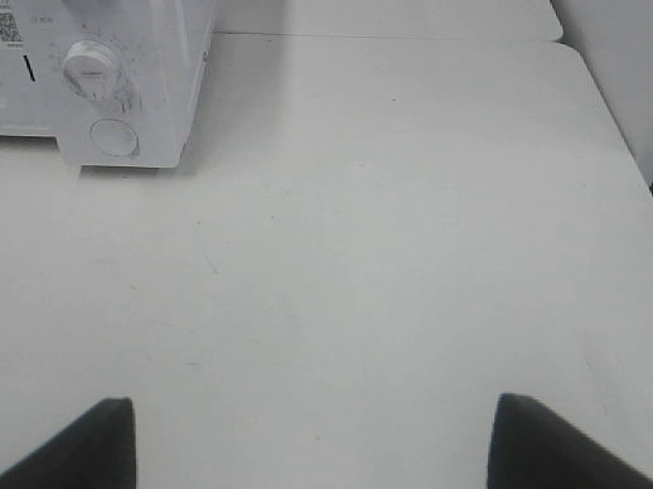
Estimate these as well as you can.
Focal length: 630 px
Prompt: If the gripper moves 30 cm in the direction it points, is it still short of the button at (114, 138), or not? Write 1 for yes and 0 for no.
Response: 1

Prompt: Relative to my fingertips, how far to the side is the button at (114, 138)?
Response: From here, 14.7 cm left.

